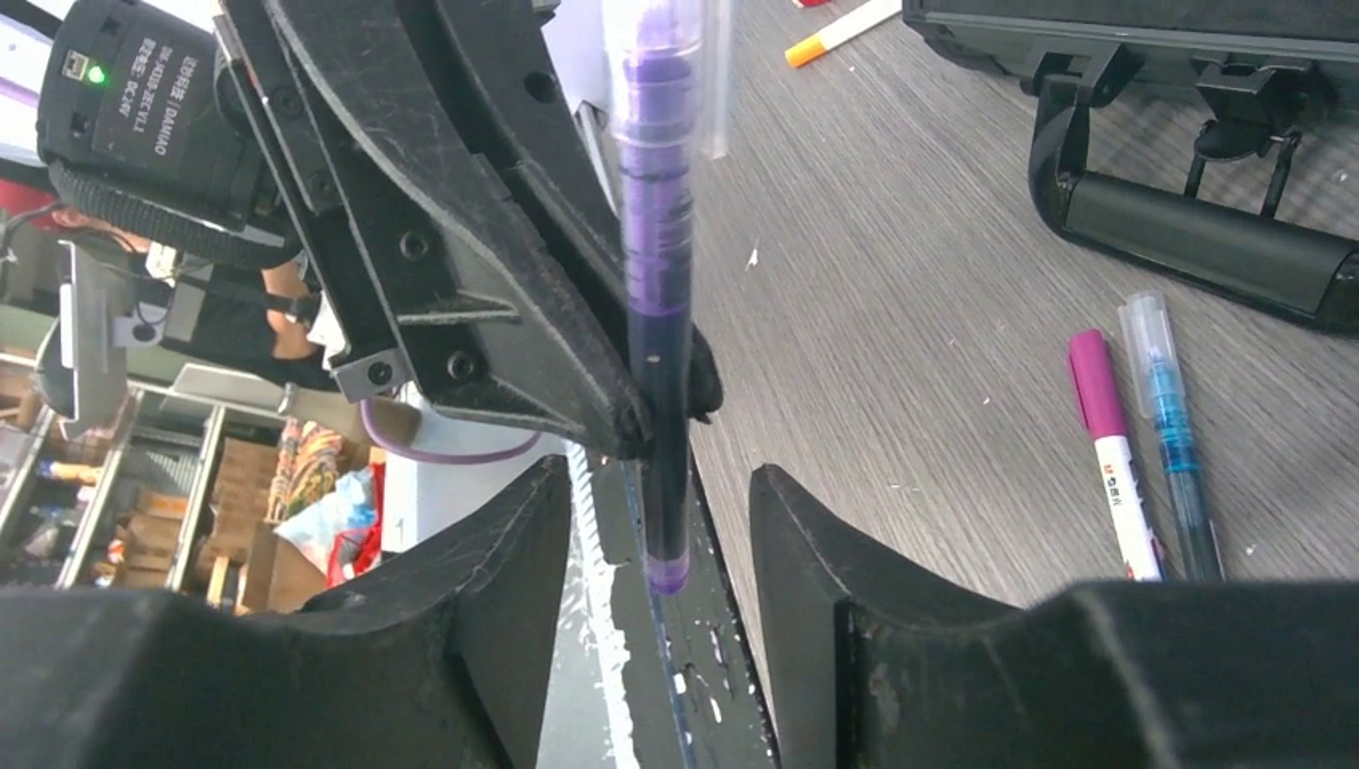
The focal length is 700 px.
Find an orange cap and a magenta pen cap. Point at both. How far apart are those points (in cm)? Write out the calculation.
Orange cap: at (808, 48), depth ≈ 44.8 cm
Magenta pen cap: at (1087, 353), depth ≈ 25.6 cm
Offset across the image ≈ 21.9 cm
Depth offset = 44.8 - 25.6 = 19.2 cm
Straight-line distance = sqrt(offset across the image^2 + depth offset^2) = sqrt(21.9^2 + 19.2^2) = 29.1 cm
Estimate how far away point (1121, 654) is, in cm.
3.3
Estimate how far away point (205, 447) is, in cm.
387.8
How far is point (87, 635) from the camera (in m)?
0.033
